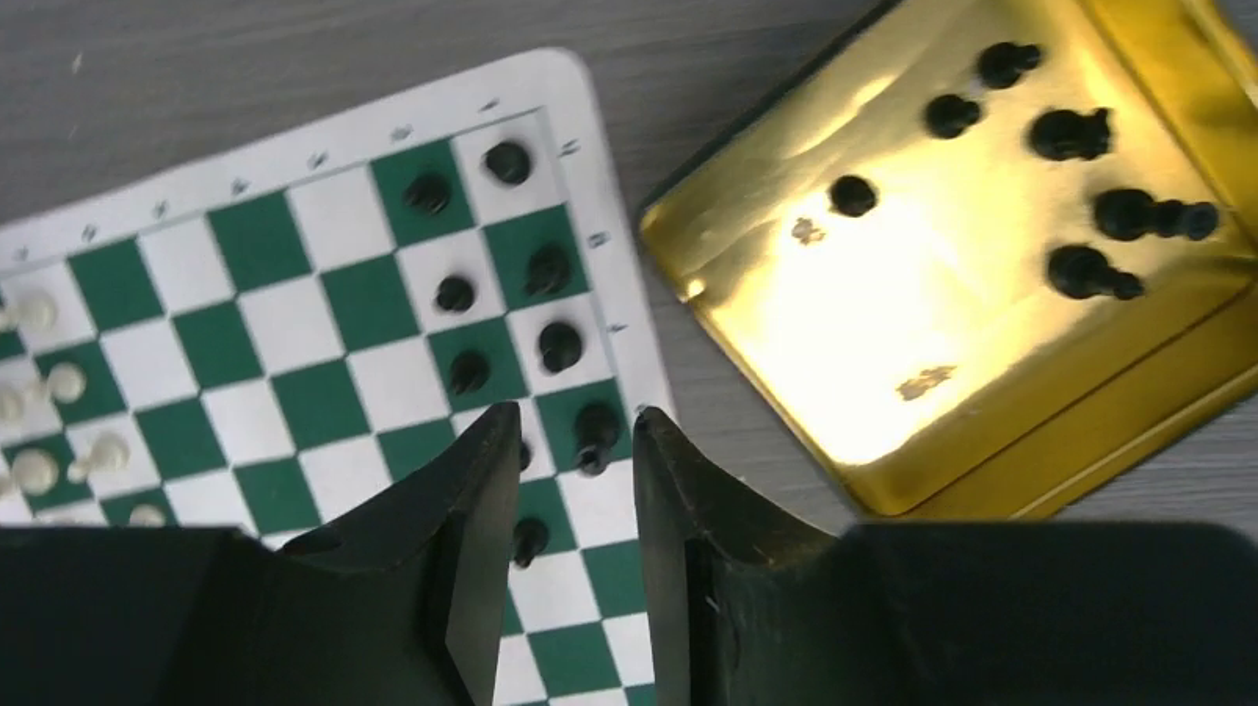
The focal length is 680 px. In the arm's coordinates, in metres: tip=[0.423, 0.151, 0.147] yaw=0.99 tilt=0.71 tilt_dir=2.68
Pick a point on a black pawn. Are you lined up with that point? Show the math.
Black pawn: pixel (558, 338)
Spot straight below the gripper: (610, 326)
Error right in the image: about -0.021 m
Error up in the image: about -0.005 m
Image right, in the arm's axes = (cos(yaw), sin(yaw)) = (cos(0.99), sin(0.99)) = (0.549, 0.836)
Image up, in the arm's axes = (-sin(yaw), cos(yaw)) = (-0.836, 0.549)
Move = error right * image right + error up * image up = -0.021 * (0.549, 0.836) + (-0.005) * (-0.836, 0.549) = (-0.007, -0.020) m
New position = tip + move = (0.423, 0.151) + (-0.007, -0.020) = (0.416, 0.131) m
Length of the move = sqrt((-0.007)^2 + (-0.020)^2) = 0.021 m
Lined up (within 0.02 m)? 0.021 >= 0.02, so no
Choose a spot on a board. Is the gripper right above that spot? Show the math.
Board: pixel (240, 276)
Spot straight below the gripper: (610, 326)
Error right in the image: about -0.158 m
Error up in the image: about 0.020 m
Image right, in the arm's axes = (cos(yaw), sin(yaw)) = (cos(0.99), sin(0.99)) = (0.549, 0.836)
Image up, in the arm's axes = (-sin(yaw), cos(yaw)) = (-0.836, 0.549)
Move = error right * image right + error up * image up = -0.158 * (0.549, 0.836) + 0.020 * (-0.836, 0.549) = (-0.103, -0.121) m
New position = tip + move = (0.423, 0.151) + (-0.103, -0.121) = (0.320, 0.030) m
Length of the move = sqrt((-0.103)^2 + (-0.121)^2) = 0.159 m
Lined up (within 0.02 m)? 0.159 >= 0.02, so no
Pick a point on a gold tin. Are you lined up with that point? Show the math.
Gold tin: pixel (973, 392)
Spot straight below the gripper: (610, 326)
Error right in the image: about 0.146 m
Error up in the image: about -0.025 m
Image right, in the arm's axes = (cos(yaw), sin(yaw)) = (cos(0.99), sin(0.99)) = (0.549, 0.836)
Image up, in the arm's axes = (-sin(yaw), cos(yaw)) = (-0.836, 0.549)
Move = error right * image right + error up * image up = 0.146 * (0.549, 0.836) + (-0.025) * (-0.836, 0.549) = (0.101, 0.108) m
New position = tip + move = (0.423, 0.151) + (0.101, 0.108) = (0.524, 0.259) m
Length of the move = sqrt(0.101^2 + 0.108^2) = 0.148 m
Lined up (within 0.02 m)? 0.148 >= 0.02, so no
